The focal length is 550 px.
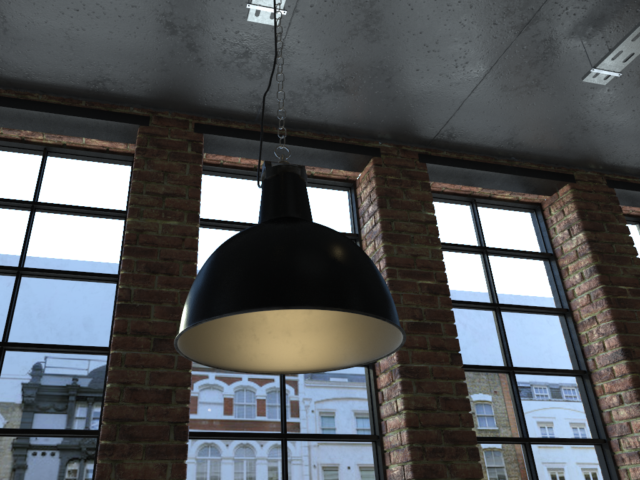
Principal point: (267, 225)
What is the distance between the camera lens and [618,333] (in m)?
2.76

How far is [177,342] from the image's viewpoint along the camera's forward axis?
1.24m

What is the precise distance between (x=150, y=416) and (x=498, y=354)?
1833mm

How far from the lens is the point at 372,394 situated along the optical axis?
8.49ft

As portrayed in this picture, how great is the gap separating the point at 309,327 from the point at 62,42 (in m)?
1.67

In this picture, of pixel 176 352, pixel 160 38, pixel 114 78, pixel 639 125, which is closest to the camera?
pixel 176 352

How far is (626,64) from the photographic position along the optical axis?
7.63 feet

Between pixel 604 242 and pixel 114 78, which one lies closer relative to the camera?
pixel 114 78

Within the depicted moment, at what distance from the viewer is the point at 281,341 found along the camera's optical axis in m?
1.53

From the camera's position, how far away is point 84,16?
223 cm

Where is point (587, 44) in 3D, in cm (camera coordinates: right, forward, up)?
(139, 241, 79)

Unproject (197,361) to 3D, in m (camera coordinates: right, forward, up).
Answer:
(-0.17, 1.38, -0.34)

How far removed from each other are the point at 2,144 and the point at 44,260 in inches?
26.5

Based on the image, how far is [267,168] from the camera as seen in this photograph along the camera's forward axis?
1.48 meters

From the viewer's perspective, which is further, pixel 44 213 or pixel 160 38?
pixel 44 213

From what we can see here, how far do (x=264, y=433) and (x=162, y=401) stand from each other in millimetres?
528

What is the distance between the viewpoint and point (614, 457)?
2700 mm

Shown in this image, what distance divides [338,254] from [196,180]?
5.04 ft

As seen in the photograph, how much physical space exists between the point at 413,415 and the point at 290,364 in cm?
105

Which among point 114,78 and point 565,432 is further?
point 565,432

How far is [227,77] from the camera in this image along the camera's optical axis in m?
2.55

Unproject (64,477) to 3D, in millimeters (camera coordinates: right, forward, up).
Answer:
(-791, 2153, -983)

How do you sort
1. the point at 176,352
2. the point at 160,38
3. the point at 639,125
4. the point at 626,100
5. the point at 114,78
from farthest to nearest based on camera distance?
the point at 639,125 → the point at 626,100 → the point at 114,78 → the point at 160,38 → the point at 176,352
